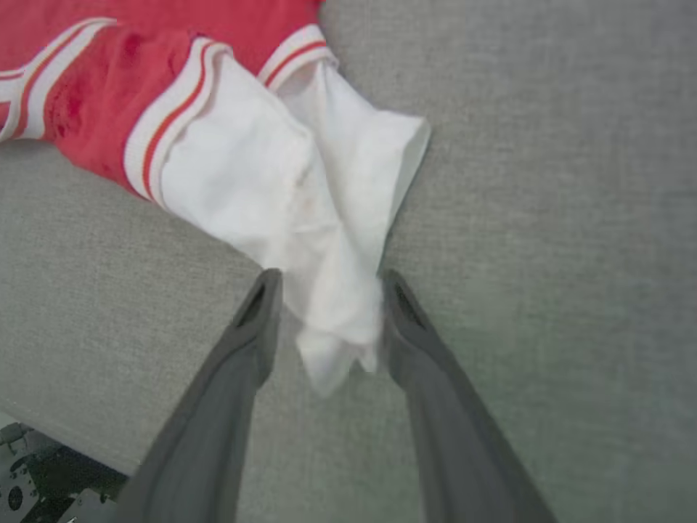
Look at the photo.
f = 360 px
How far away from the viewer does the spot at pixel (364, 230) sit? Reply in plain English.

The distance from the camera to the spot at pixel (364, 230) is 11.9 centimeters.

How far away from the viewer does the spot at pixel (505, 279) sit? Reply in plain English.

The distance from the camera to the spot at pixel (505, 279) is 11.2 centimeters.

How far away from the viewer does the spot at pixel (467, 130) sit? Reply in plain English.

The distance from the camera to the spot at pixel (467, 130) is 12.4 centimeters.

How far away from the viewer does the spot at pixel (465, 295) sit? Reply in plain English.

The distance from the camera to the spot at pixel (465, 295) is 11.4 centimeters.

How far away from the viewer does the spot at pixel (364, 183) sit? Reply in plain English.

The distance from the camera to the spot at pixel (364, 183) is 12.0 centimeters.

How far away from the viewer does the spot at pixel (527, 33) sit? Reply in plain English.

The distance from the camera to the spot at pixel (527, 33) is 12.8 centimeters.

What's the depth of the spot at pixel (560, 290) in this frame? Reply in plain English.

The estimated depth of the spot at pixel (560, 290) from the camera is 10.8 centimeters.

